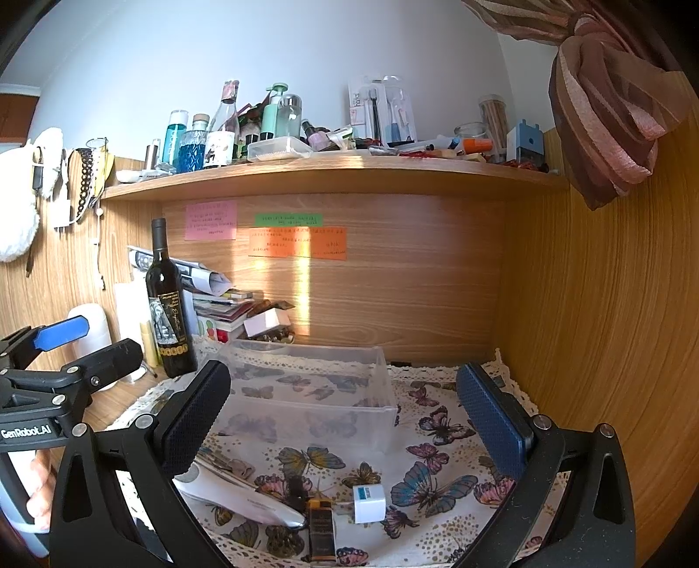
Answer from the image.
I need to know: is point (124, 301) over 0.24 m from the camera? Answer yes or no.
Yes.

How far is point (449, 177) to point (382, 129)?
0.199 m.

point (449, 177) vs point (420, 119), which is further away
Point (420, 119).

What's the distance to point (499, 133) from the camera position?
0.349 m.

